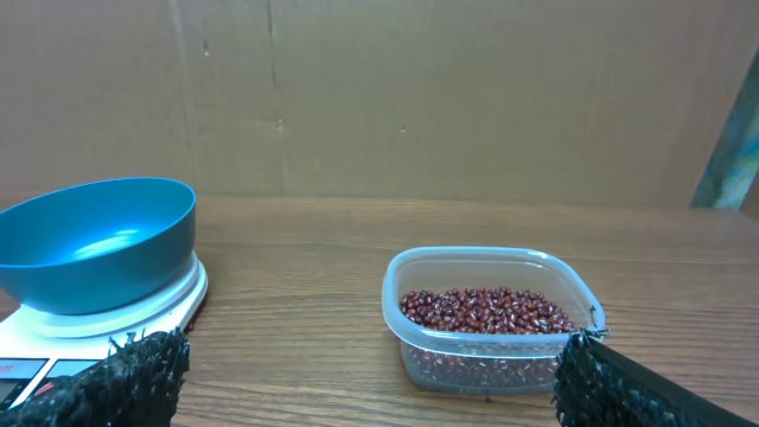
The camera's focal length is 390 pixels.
Prompt: Which is closer to the manipulator's fingertips, the white scale @ (53,344) or the blue bowl @ (99,237)?
Response: Pretty sure it's the white scale.

